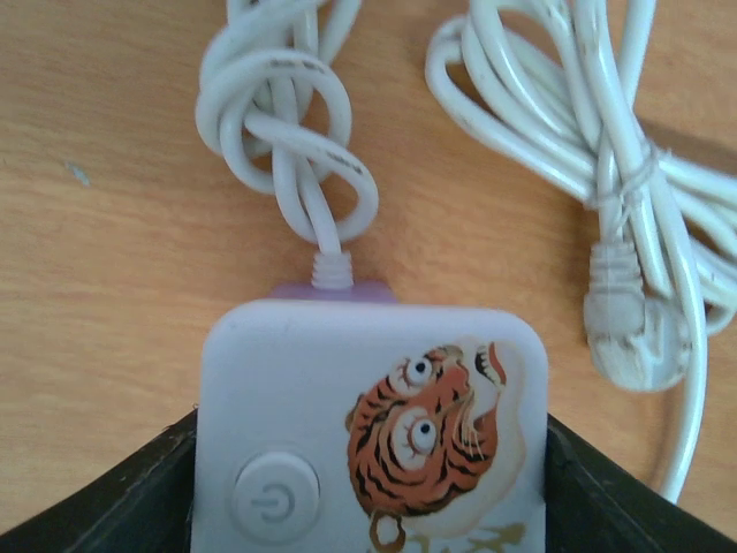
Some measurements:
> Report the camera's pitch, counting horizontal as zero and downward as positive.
~79 degrees
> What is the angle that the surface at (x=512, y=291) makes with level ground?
~0 degrees
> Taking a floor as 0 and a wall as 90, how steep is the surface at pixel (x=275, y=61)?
~34 degrees
